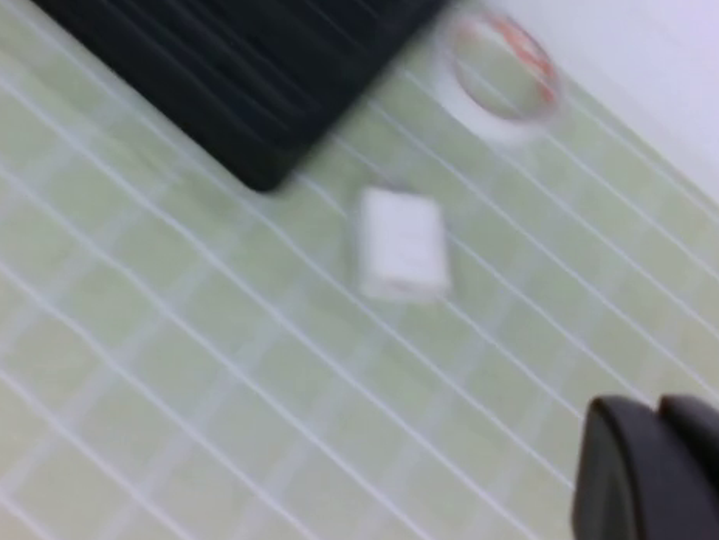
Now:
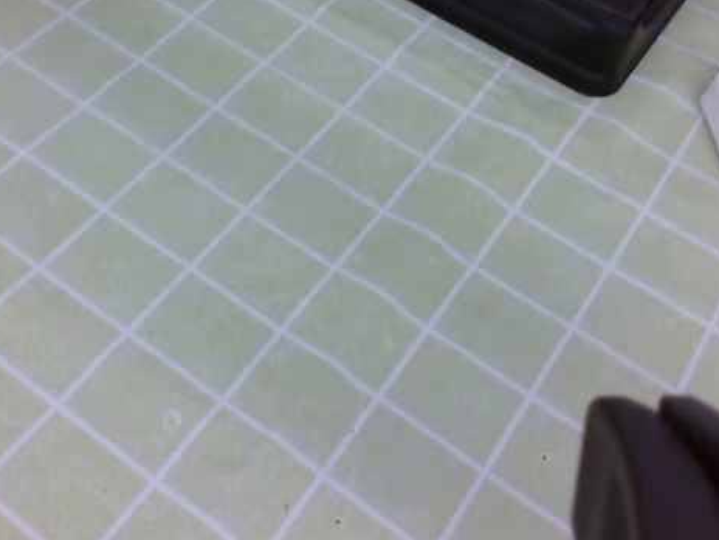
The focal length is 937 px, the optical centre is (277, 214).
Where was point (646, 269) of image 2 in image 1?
[267, 373]
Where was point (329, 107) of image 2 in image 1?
[8, 182]
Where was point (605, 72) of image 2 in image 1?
[266, 174]
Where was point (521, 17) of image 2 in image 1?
[207, 116]
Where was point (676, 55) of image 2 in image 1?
[344, 158]
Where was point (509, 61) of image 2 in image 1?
[190, 145]
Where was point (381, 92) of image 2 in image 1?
[65, 171]
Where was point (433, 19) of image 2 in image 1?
[130, 92]
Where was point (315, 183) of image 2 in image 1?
out of view
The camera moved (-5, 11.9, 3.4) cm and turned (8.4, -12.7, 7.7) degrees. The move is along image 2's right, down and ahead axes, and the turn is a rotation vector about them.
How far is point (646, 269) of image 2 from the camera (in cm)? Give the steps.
In image 1: (267, 373)
Lens distortion: small
Corrected for the turn = (267, 373) rotated by (-8.4, 12.7, -7.7) degrees = (514, 511)
Shift in y = 511 - 269 = 242 px
Pixels from centre = 511 - 214 = 297 px
Depth = (focal length × move down - pixels from centre × move ahead) / shift = (937 × 11.9 - 297 × 3.4) / 242 = (11150.3 - 1009.8) / 242 = 10140.5 / 242 = 41.9 cm
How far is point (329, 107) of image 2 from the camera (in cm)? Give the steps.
In image 1: (8, 182)
Lens distortion: small
Corrected for the turn = (8, 182) rotated by (-8.4, 12.7, -7.7) degrees = (229, 340)
Shift in y = 340 - 107 = 233 px
Pixels from centre = 340 - 214 = 126 px
Depth = (focal length × move down - pixels from centre × move ahead) / shift = (937 × 11.9 - 126 × 3.4) / 233 = (11150.3 - 428.4) / 233 = 10721.9 / 233 = 46.0 cm
